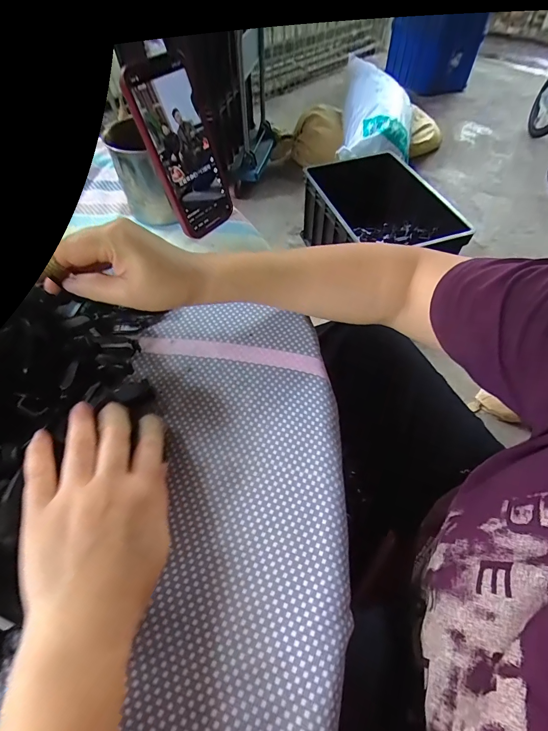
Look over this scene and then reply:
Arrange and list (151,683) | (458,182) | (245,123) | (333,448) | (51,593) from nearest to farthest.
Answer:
(51,593), (151,683), (333,448), (245,123), (458,182)

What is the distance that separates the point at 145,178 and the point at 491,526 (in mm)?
468

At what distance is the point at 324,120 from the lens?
6.415ft

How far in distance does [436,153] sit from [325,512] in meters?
2.548

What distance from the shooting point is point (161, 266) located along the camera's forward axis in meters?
0.256

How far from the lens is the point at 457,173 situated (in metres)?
2.068

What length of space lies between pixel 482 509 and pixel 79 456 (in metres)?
0.270

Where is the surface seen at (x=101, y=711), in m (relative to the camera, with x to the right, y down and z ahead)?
(-0.079, 0.159, 0.159)

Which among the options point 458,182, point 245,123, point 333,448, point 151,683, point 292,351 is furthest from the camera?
point 458,182

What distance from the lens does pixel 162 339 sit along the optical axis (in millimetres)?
334

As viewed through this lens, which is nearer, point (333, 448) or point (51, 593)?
point (51, 593)

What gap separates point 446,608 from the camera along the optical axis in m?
0.233

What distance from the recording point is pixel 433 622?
238mm

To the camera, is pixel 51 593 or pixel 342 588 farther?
pixel 342 588

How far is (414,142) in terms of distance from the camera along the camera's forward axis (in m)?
2.066

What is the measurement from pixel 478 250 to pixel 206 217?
1617 millimetres

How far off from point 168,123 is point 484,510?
44.3 cm

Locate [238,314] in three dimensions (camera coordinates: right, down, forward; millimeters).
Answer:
(-36, -51, 350)

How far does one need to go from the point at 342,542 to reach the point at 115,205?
47.8 centimetres

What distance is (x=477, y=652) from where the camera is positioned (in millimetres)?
203

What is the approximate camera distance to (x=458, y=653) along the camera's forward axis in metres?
0.212

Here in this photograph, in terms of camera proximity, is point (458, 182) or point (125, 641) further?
point (458, 182)

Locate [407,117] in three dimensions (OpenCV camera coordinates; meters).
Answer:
(0.813, -1.512, 2.107)
